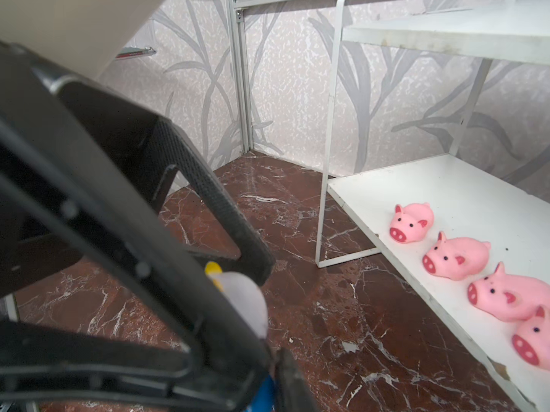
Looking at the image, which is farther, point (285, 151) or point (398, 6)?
point (285, 151)

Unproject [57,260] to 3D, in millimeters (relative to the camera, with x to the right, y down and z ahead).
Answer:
(-81, 19, 86)

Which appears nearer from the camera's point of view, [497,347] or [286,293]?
[497,347]

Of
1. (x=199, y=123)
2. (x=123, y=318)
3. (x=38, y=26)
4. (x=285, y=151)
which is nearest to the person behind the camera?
(x=38, y=26)

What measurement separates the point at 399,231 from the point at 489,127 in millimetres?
387

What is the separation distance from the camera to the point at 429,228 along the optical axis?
0.30 metres

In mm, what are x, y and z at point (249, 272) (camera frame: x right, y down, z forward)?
(-12, 28, 113)

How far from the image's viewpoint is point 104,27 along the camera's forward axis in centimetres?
7.8

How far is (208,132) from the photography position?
2.613 feet

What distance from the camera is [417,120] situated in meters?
0.59

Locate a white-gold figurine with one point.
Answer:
(244,301)

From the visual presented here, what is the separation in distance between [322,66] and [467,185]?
1.429ft

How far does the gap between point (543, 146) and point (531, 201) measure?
0.24 metres

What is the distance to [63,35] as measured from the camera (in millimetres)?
71

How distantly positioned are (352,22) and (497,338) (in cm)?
58.6

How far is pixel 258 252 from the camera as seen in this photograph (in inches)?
4.38

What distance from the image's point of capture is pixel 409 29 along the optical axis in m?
0.21

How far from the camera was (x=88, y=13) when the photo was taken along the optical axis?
0.234 ft
